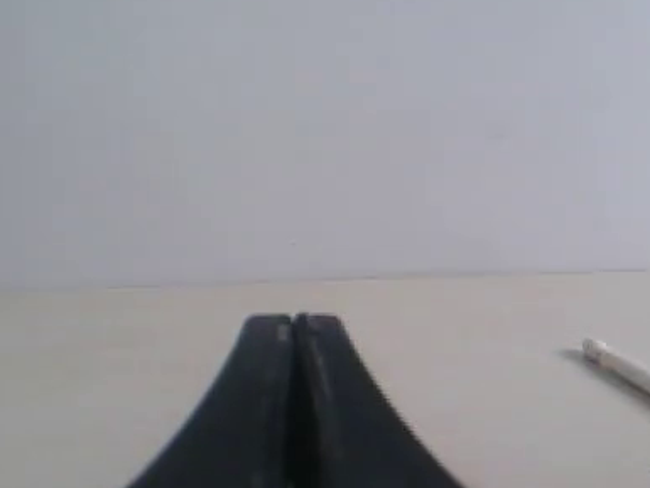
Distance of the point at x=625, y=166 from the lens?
67.9 cm or so.
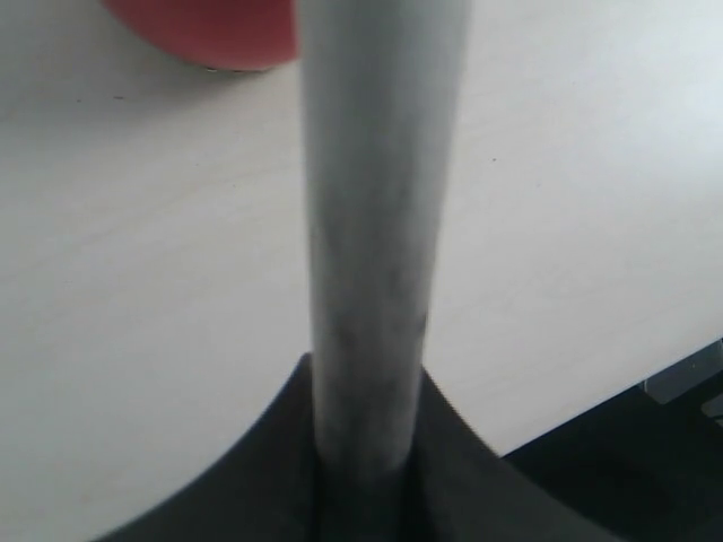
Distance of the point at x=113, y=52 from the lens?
26.7 cm or so.
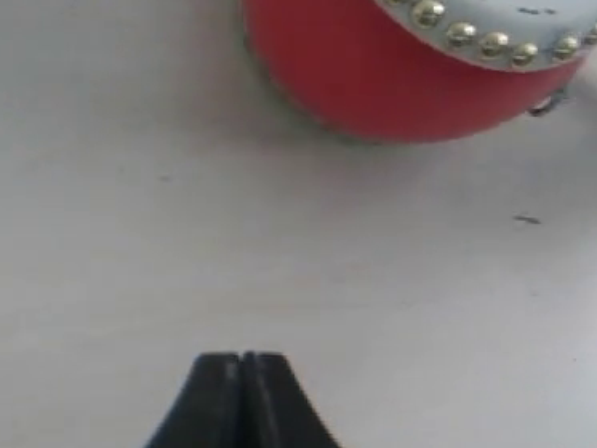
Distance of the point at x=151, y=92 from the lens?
30.7 cm or so.
